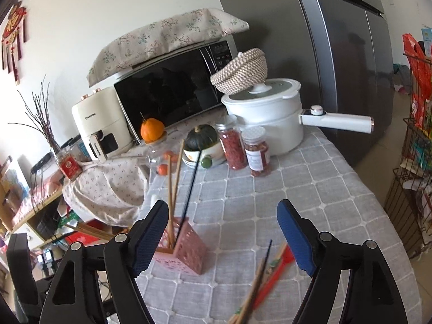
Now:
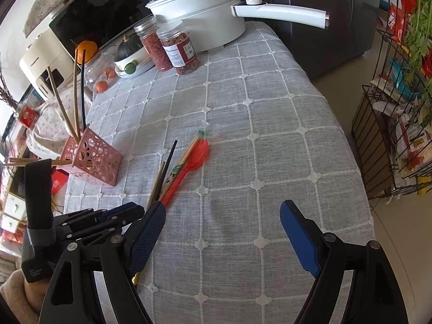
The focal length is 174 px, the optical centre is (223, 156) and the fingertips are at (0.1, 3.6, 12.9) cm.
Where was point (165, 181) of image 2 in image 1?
[265, 273]
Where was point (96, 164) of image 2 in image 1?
[189, 255]
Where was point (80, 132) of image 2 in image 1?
[177, 223]
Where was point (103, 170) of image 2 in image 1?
[194, 261]
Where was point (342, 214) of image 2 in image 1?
[395, 272]
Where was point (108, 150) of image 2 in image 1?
[198, 243]
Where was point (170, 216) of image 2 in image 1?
[271, 300]
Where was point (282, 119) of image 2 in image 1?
[349, 217]
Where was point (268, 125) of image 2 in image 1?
[340, 223]
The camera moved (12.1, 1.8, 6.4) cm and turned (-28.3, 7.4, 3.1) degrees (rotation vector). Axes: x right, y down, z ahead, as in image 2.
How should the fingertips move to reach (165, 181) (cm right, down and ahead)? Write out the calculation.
Same point in image 1: (265, 273)
Lens distortion: too large to triangulate
Depth ≈ 23.6 cm
Right of the camera ≈ -8.3 cm
Down from the camera ≈ 3.5 cm
Offset = (right, down, depth) - fingertips = (-8.3, 3.5, 23.6) - (0.1, 3.6, 12.9) = (-8.4, -0.1, 10.7) cm
Between the fingers? no
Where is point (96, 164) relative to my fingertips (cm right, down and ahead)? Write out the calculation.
Same point in image 1: (189, 255)
Lens distortion: too large to triangulate
Depth ≈ 22.7 cm
Right of the camera ≈ -20.7 cm
Down from the camera ≈ 1.2 cm
Offset = (right, down, depth) - fingertips = (-20.7, 1.2, 22.7) - (0.1, 3.6, 12.9) = (-20.8, -2.4, 9.8) cm
Between the fingers? no
